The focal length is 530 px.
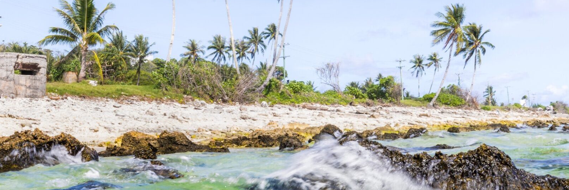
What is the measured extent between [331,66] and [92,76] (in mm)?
18978

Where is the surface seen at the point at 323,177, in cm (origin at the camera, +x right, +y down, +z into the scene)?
(38, 81, 524)

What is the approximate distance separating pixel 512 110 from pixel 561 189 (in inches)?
1988

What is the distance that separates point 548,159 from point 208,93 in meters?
20.9

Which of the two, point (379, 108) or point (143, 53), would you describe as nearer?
point (379, 108)

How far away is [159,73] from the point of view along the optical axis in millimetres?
29568

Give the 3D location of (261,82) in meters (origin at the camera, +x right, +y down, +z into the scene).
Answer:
(-1.44, -0.79, 32.43)

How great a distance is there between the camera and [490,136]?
15.5 metres

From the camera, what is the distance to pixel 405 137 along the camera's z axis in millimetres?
13759

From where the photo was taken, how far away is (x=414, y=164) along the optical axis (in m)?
5.28

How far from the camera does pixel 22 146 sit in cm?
649

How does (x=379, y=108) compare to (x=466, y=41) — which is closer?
(x=379, y=108)

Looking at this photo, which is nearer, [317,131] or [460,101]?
[317,131]

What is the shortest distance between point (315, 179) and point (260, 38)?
54.9 meters

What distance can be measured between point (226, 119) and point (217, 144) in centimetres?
549

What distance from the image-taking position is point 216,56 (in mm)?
57765

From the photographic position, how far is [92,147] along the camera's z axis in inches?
363

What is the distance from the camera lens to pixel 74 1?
99.0 feet

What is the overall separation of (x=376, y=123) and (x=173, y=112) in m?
7.75

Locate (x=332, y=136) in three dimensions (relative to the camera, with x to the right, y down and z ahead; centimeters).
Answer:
(109, 95, 1227)

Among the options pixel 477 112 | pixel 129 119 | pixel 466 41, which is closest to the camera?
pixel 129 119

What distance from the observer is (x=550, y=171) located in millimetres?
7169

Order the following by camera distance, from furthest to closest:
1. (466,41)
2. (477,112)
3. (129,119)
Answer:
(466,41)
(477,112)
(129,119)
